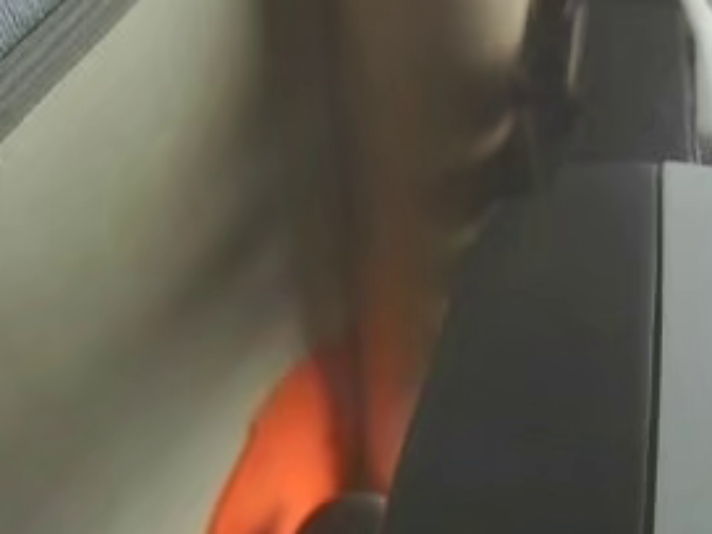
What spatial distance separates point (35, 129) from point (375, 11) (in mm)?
38

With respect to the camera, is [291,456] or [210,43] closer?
[210,43]

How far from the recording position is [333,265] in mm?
167

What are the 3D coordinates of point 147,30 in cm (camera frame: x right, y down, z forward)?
(-2.1, -2.4, 8.9)

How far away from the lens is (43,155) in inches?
3.26

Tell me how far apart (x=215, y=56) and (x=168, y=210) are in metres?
0.019

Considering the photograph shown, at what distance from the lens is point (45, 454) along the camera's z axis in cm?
10.0

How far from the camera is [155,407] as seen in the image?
0.397 ft

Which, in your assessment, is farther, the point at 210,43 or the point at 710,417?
the point at 210,43

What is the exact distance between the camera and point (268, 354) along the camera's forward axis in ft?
0.501

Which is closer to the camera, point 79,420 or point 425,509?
point 425,509

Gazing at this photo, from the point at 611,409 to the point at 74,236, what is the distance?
0.058m

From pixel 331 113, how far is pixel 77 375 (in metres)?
0.060

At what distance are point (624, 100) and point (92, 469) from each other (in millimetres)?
77

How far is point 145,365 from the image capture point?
0.374ft

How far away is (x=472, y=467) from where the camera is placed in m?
0.059

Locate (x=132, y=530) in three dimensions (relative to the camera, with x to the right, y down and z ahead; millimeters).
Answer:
(-31, 37, 127)

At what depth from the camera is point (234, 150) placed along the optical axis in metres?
0.115

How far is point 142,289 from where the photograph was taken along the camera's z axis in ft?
0.351

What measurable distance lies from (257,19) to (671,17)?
50 mm

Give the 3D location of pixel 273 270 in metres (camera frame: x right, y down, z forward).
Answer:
(-0.013, 0.001, 0.141)

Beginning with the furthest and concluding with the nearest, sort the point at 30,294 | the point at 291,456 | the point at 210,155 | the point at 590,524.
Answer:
the point at 291,456 > the point at 210,155 > the point at 30,294 > the point at 590,524

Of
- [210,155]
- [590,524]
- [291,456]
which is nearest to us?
[590,524]
